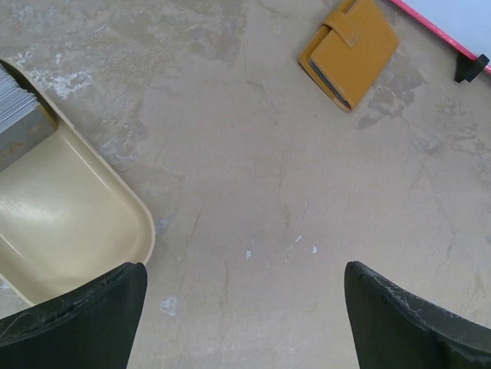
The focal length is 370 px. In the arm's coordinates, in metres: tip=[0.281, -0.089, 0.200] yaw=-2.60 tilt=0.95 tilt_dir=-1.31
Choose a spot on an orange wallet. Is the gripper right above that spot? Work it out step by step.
Orange wallet: pixel (350, 49)
Where the gripper would land: (173, 249)
Error right in the image ≈ 0.167 m
Error up in the image ≈ 0.202 m
Image right, in the arm's axes = (cos(yaw), sin(yaw)) = (cos(-2.60), sin(-2.60)) = (-0.857, -0.516)
Image up, in the arm's axes = (-sin(yaw), cos(yaw)) = (0.516, -0.857)
Move = error right × image right + error up × image up = 0.167 × (-0.857, -0.516) + 0.202 × (0.516, -0.857) = (-0.039, -0.259) m
Goal = tip + move = (0.281, -0.089) + (-0.039, -0.259) = (0.242, -0.348) m
Distance to move = √((-0.039)² + (-0.259)²) = 0.262 m
Lined up (within 0.02 m)? 0.262 ≥ 0.02, so no
